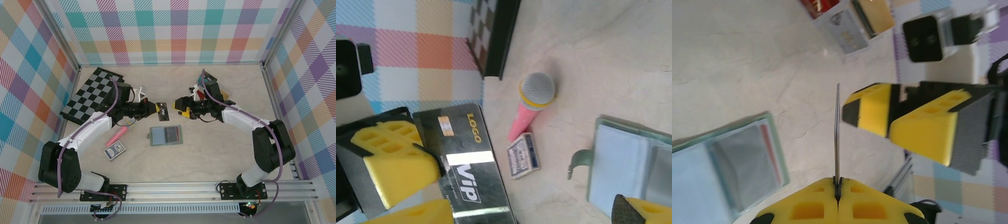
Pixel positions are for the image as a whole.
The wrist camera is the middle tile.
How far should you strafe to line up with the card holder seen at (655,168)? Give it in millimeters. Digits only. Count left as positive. -106
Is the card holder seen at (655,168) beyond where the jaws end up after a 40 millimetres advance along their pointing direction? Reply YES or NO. YES
